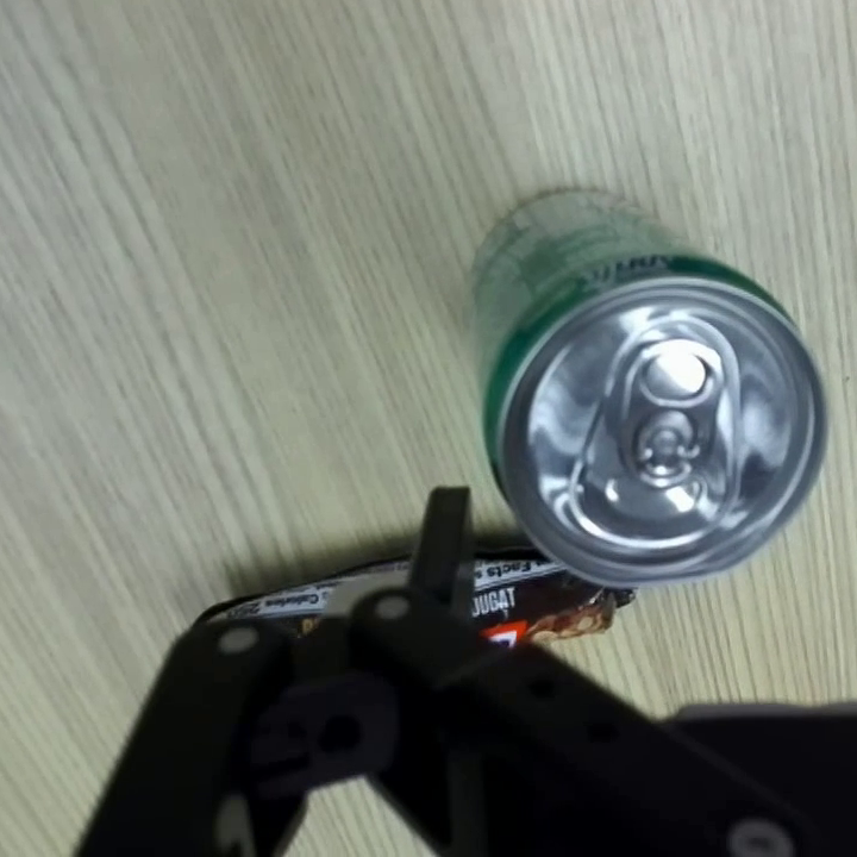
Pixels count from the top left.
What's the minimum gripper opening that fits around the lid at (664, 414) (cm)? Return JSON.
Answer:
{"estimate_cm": 5.2}
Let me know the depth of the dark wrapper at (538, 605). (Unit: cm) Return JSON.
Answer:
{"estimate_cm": 25.0}
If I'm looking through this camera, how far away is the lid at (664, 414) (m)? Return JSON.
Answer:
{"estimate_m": 0.137}
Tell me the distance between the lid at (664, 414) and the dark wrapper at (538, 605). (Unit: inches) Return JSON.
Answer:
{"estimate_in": 5.0}
